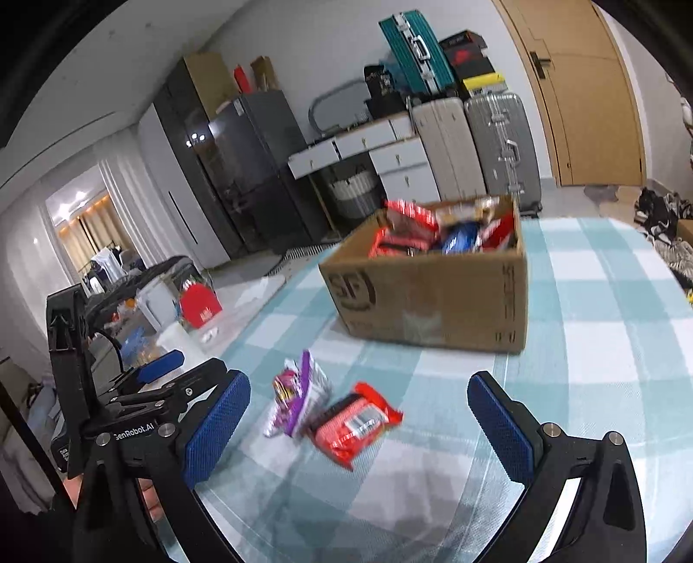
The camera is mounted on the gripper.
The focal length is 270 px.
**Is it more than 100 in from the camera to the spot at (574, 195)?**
Nope.

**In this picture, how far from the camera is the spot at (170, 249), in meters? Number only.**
2.936

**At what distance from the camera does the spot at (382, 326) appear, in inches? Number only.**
12.1

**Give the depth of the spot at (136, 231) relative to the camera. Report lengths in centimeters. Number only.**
251.1

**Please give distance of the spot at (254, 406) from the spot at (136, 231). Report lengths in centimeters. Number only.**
369.9

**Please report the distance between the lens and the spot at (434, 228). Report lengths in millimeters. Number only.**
286

